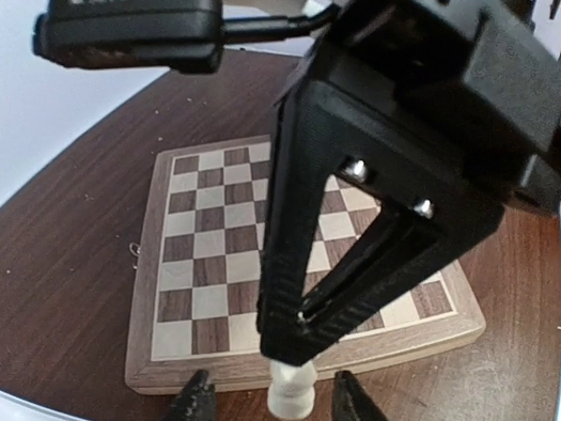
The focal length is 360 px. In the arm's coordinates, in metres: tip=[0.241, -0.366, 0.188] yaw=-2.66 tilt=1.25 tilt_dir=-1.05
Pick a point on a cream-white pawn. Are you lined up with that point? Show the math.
Cream-white pawn: pixel (290, 392)
Going straight down, the gripper lands at: (280, 408)
Error right in the picture ≈ 0.002 m
Error up in the picture ≈ 0.004 m
Picture right, in the arm's axes = (cos(yaw), sin(yaw)) = (cos(-2.66), sin(-2.66)) = (-0.886, -0.463)
Picture up, in the arm's axes = (-sin(yaw), cos(yaw)) = (0.463, -0.886)
Move = error right * picture right + error up * picture up = 0.002 * (-0.886, -0.463) + 0.004 * (0.463, -0.886) = (0.000, -0.004) m
New position = tip + move = (0.241, -0.366) + (0.000, -0.004) = (0.241, -0.370) m
Length of the move = sqrt(0.000^2 + (-0.004)^2) = 0.004 m
Lined up (within 0.02 m)? 0.004 < 0.02, so yes
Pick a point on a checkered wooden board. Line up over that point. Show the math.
Checkered wooden board: pixel (192, 321)
Going straight down, the gripper lands at: (280, 408)
Error right in the picture ≈ -0.079 m
Error up in the picture ≈ 0.101 m
Picture right, in the arm's axes = (cos(yaw), sin(yaw)) = (cos(-2.66), sin(-2.66)) = (-0.886, -0.463)
Picture up, in the arm's axes = (-sin(yaw), cos(yaw)) = (0.463, -0.886)
Move = error right * picture right + error up * picture up = -0.079 * (-0.886, -0.463) + 0.101 * (0.463, -0.886) = (0.117, -0.053) m
New position = tip + move = (0.241, -0.366) + (0.117, -0.053) = (0.358, -0.419) m
Length of the move = sqrt(0.117^2 + (-0.053)^2) = 0.128 m
Lined up before the move (within 0.02 m)? 0.128 >= 0.02, so no
